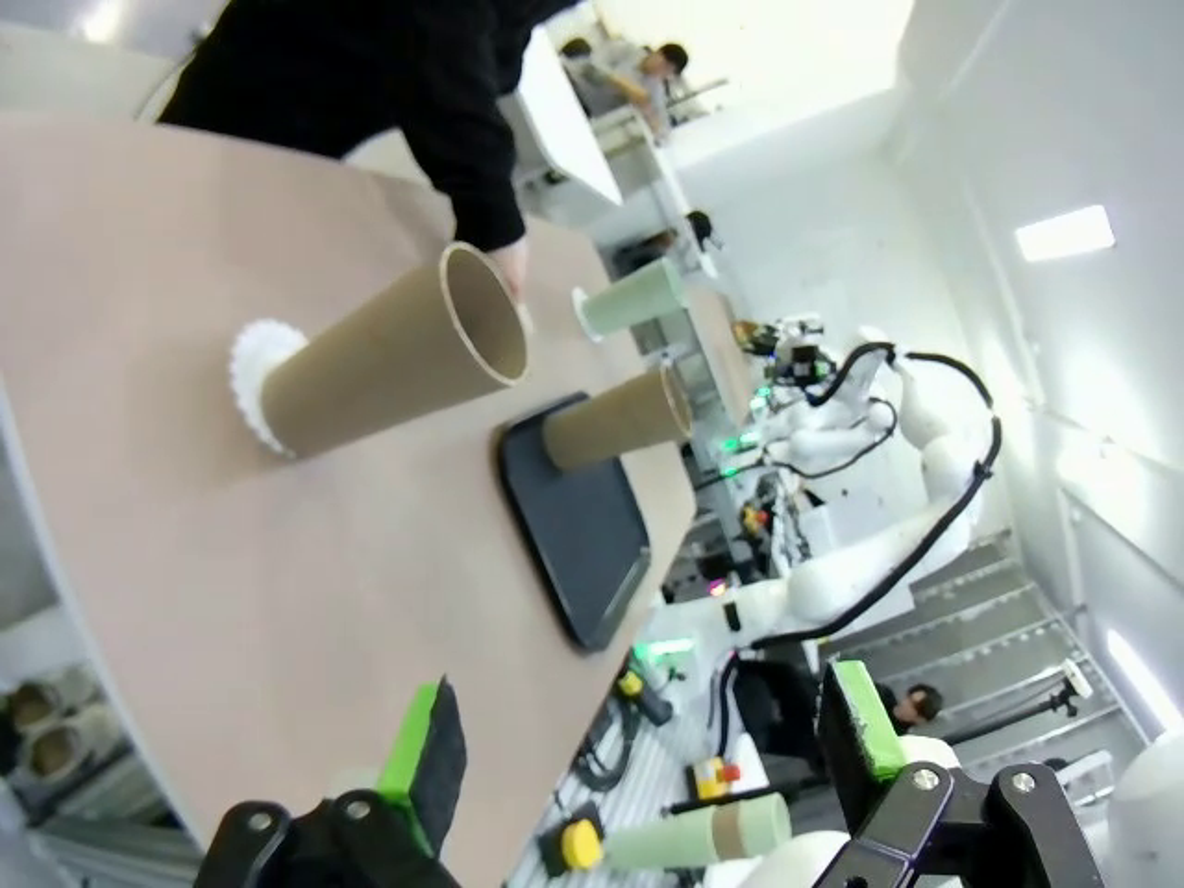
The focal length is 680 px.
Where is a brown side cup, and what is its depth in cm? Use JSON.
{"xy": [391, 380], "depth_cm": 35.5}
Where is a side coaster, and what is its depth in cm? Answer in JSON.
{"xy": [259, 369], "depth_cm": 40.2}
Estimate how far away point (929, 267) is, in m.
4.92
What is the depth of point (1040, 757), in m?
2.79
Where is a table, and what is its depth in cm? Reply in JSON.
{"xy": [185, 555], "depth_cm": 31.0}
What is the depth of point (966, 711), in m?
3.54
